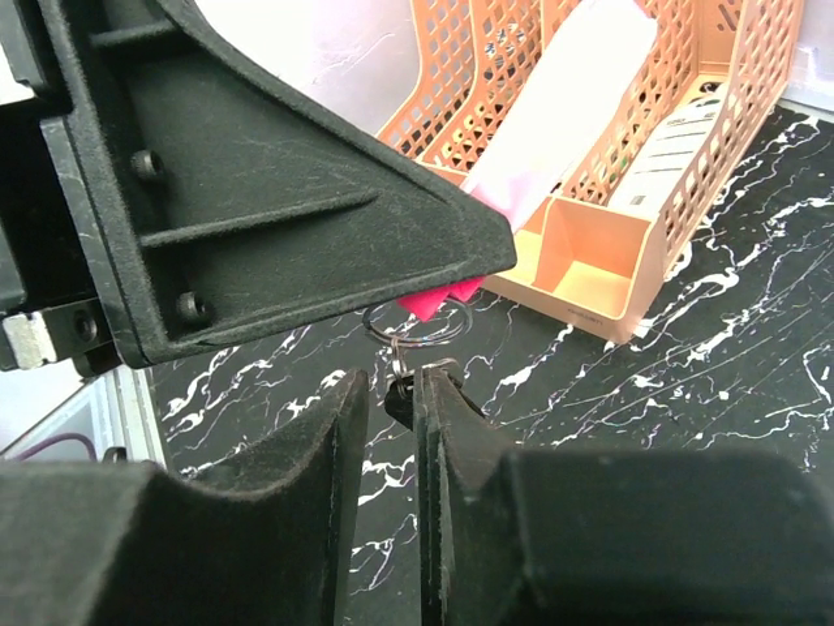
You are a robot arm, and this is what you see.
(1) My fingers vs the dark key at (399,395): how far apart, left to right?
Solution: Right by 0.1 in.
